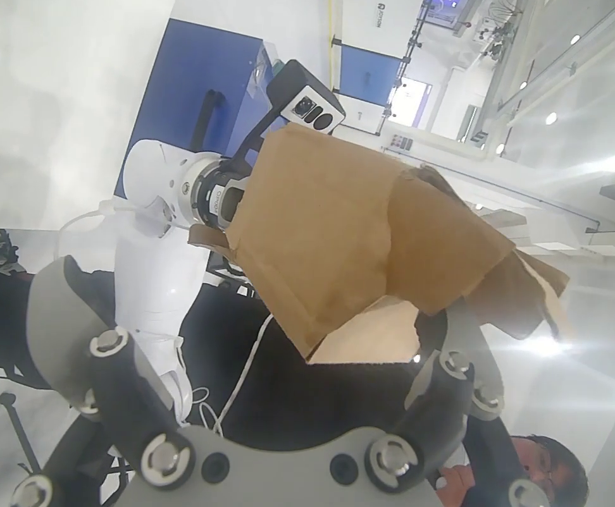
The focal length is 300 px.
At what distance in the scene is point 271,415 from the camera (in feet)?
1.889

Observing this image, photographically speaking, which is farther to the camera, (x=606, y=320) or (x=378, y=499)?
(x=606, y=320)

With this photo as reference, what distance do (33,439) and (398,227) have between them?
6.983ft

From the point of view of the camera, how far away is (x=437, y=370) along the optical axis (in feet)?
0.274

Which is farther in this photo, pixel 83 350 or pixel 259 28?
pixel 259 28

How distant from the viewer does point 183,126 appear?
597mm

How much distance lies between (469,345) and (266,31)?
3103mm

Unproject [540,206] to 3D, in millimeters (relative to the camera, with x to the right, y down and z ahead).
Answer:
(4243, -857, 5704)

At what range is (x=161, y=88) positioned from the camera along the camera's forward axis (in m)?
0.586

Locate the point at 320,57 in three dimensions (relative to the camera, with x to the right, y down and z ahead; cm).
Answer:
(18.8, -282.0, 435.9)

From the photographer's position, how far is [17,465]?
4.166 ft

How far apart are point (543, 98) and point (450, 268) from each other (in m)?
6.712

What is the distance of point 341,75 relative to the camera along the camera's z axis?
5.325m

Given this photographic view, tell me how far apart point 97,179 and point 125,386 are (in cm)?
56.9

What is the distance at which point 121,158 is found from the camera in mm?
544

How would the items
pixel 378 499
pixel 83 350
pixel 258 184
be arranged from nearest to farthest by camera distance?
1. pixel 378 499
2. pixel 83 350
3. pixel 258 184

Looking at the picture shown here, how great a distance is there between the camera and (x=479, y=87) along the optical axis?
229.26 inches

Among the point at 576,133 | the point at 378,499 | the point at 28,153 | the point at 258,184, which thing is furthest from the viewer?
the point at 576,133

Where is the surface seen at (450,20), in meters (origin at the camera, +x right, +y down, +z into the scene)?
(2.287, -3.711, 4.860)

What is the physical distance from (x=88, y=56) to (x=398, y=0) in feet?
14.472

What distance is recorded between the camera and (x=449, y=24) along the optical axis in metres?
4.923

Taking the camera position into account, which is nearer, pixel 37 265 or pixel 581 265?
pixel 37 265
